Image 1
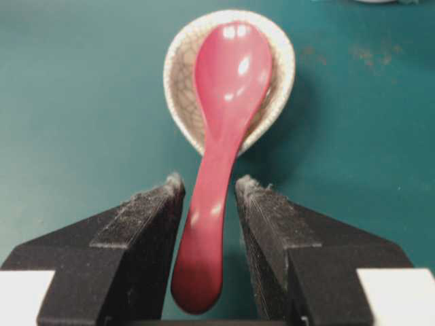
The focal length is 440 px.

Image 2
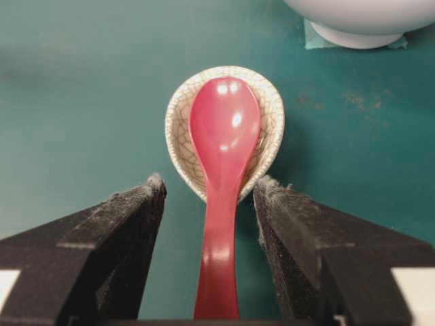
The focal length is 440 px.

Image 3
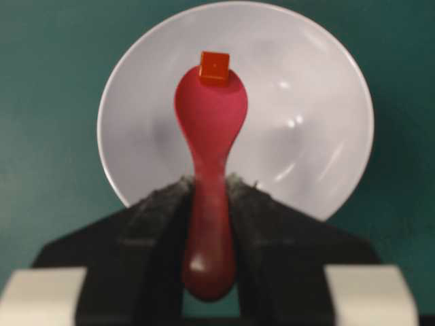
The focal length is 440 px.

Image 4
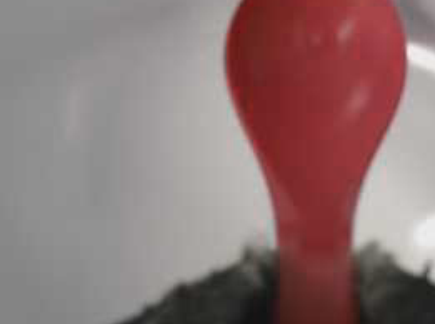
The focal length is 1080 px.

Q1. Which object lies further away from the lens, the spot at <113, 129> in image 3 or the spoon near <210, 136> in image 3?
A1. The spot at <113, 129> in image 3.

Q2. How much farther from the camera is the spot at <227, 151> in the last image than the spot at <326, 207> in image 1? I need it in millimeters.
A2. 72 mm.

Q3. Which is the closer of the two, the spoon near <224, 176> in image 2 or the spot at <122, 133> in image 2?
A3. The spoon near <224, 176> in image 2.

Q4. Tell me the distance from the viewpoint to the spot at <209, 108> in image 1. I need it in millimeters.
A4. 209 mm.

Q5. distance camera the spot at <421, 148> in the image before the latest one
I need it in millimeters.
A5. 310 mm.

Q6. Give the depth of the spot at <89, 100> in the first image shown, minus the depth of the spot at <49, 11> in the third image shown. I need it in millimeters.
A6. -127 mm.

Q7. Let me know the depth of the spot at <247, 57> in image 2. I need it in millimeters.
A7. 309 mm.

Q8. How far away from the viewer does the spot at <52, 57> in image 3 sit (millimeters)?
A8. 356 mm.

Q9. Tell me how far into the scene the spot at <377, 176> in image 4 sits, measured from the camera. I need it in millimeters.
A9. 273 mm.

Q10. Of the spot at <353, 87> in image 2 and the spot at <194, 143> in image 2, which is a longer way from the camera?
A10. The spot at <353, 87> in image 2.

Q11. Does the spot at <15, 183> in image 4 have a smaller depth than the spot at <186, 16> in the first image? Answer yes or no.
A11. Yes.

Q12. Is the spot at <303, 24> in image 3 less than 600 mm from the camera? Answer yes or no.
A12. Yes.

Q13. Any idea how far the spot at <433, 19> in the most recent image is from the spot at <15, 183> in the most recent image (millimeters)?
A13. 109 mm.

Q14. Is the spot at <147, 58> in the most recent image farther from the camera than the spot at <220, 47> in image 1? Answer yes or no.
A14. Yes.

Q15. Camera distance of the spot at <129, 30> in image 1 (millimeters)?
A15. 278 mm.

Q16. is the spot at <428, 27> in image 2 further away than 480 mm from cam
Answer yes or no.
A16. No.

